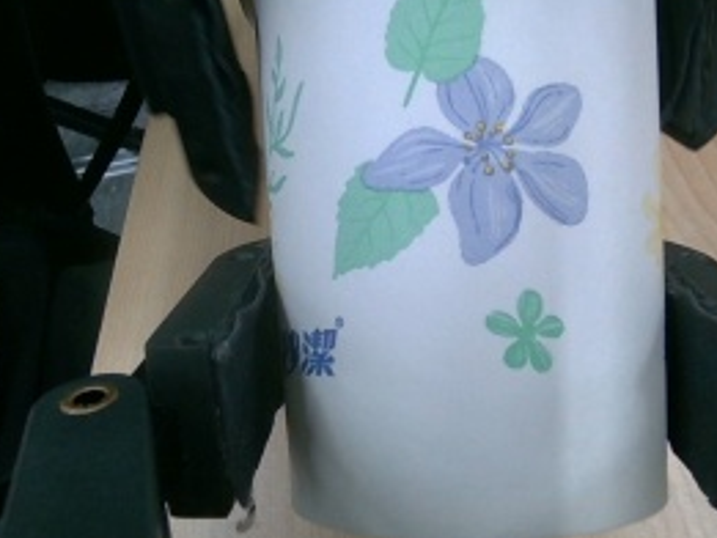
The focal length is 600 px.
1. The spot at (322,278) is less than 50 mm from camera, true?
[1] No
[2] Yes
[1]
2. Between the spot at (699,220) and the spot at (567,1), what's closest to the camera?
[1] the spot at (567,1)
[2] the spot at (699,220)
[1]
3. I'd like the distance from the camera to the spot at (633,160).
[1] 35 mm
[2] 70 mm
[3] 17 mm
[2]
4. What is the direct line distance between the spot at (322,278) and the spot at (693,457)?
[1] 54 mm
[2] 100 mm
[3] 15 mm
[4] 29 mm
[1]
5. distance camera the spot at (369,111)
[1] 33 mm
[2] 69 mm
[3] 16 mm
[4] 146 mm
[2]
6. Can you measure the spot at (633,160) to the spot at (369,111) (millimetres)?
33 mm.
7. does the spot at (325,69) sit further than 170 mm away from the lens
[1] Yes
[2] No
[2]
